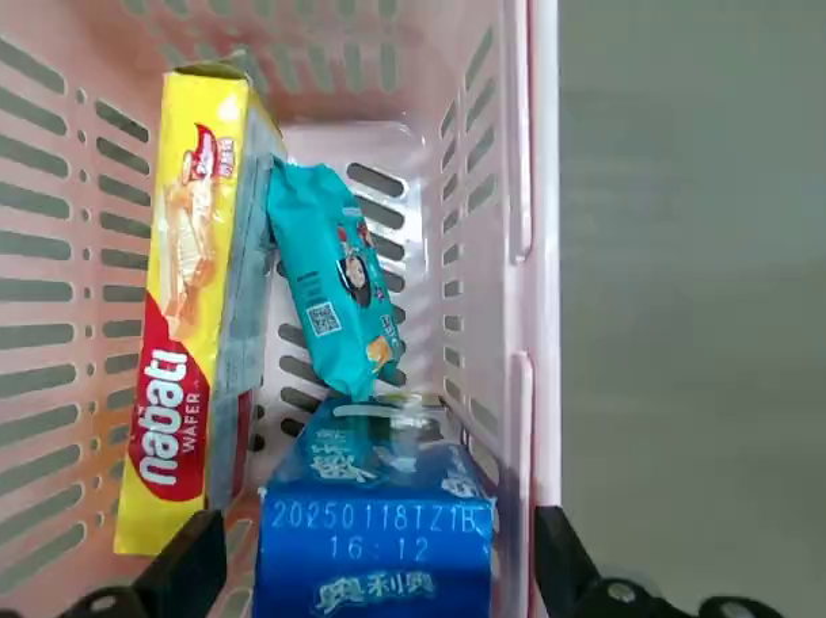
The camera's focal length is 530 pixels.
The slim teal packet at (337,290): how far in front of the fingers, along the direction the hand points?
[1] 4.2 inches
[2] 7.2 inches
1
Would the tool's pointing direction hit within 2 inches of the slim teal packet at (337,290)?
[1] Yes
[2] No
2
For alignment with the larger yellow packet at (187,300), what lateral step should the arm take?
[1] right 3.1 inches
[2] left 3.1 inches
2
How far am I from the blue packet at (373,536), measured at the fingertips?
[1] 1.1 inches
[2] 1.8 inches
1
